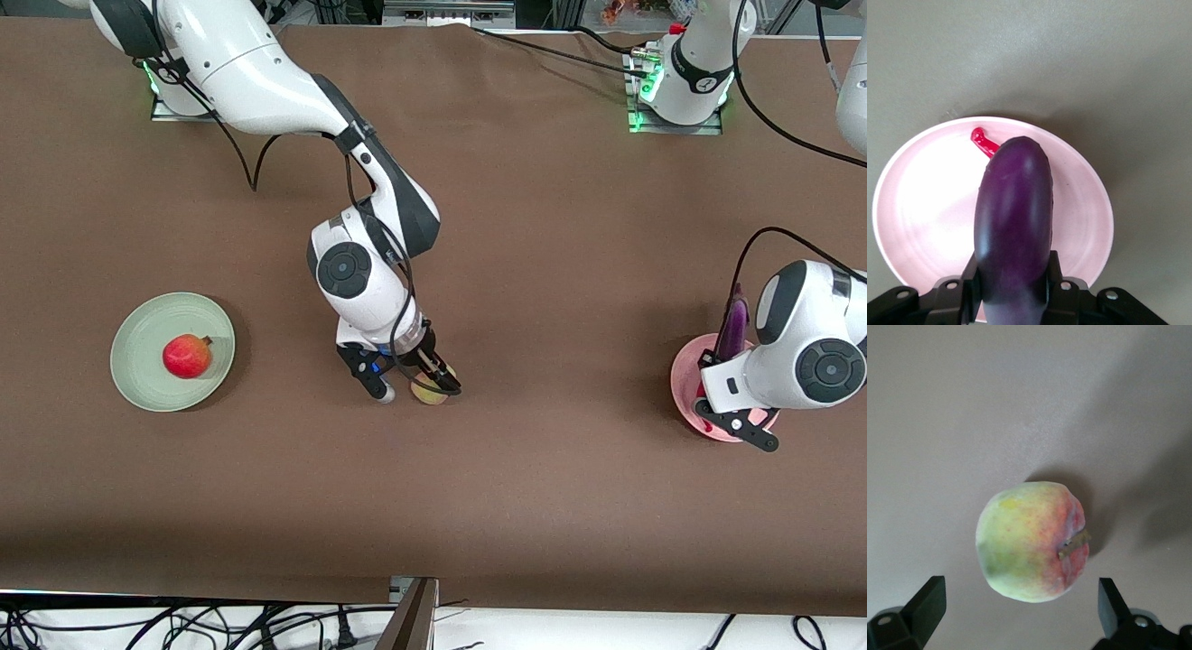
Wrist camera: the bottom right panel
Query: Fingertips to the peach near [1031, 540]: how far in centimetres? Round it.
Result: approximately 4 cm
